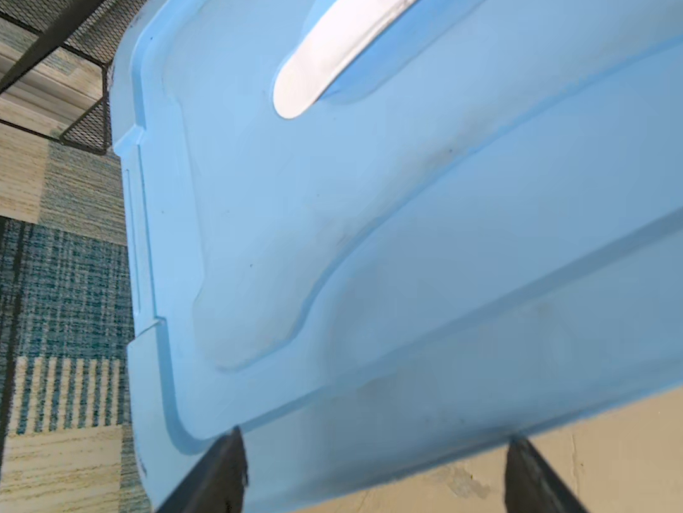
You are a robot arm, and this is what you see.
Project the fingertip-to-blue lid located at (579, 181) vector onto the approach axis: how long is it?
Answer:
30 millimeters
Lateral offset direction of the blue lid located at (579, 181) relative to the TCP: left or right?
Answer:
right
How should the TCP move vertically in its camera image, up or down, to point straight at the blue lid located at (579, 181)?
Answer:
up
